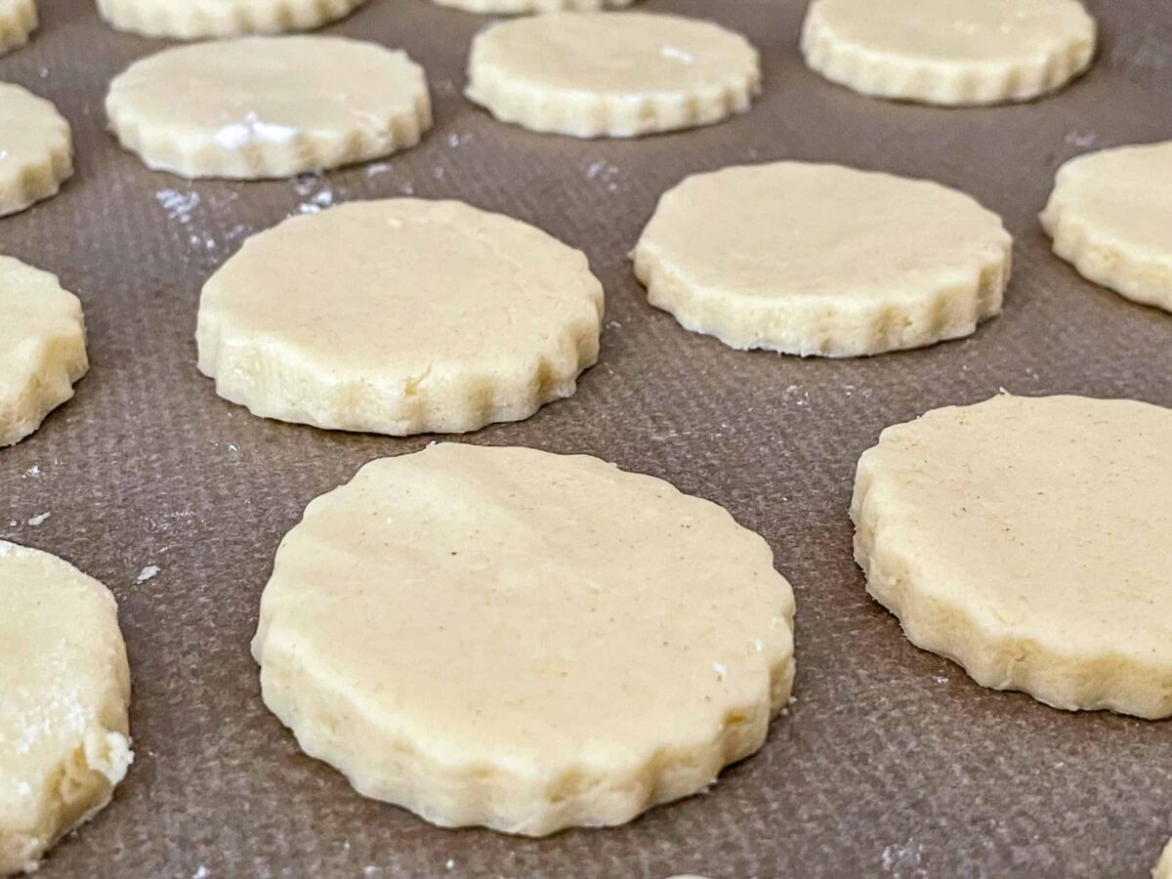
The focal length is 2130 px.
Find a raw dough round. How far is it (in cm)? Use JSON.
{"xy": [523, 637], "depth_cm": 24.3}
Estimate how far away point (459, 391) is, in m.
0.29
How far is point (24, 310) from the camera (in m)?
0.30
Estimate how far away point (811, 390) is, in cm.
30.8
